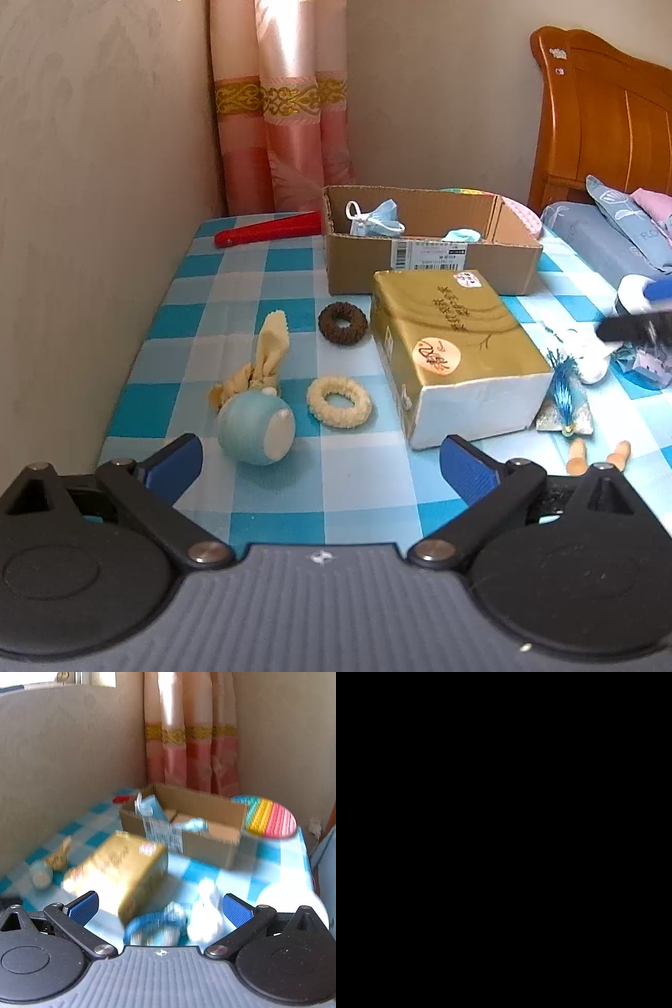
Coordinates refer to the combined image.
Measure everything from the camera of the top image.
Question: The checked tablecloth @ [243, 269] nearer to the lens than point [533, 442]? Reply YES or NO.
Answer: NO

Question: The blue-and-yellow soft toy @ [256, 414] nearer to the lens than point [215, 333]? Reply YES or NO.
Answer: YES

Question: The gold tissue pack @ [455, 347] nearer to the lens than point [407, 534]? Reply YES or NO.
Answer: NO

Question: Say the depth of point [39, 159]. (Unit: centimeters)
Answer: I'd say 16.3 cm.

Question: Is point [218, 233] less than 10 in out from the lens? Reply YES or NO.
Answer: NO

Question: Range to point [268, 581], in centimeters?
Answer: Somewhere near 4.9 cm.

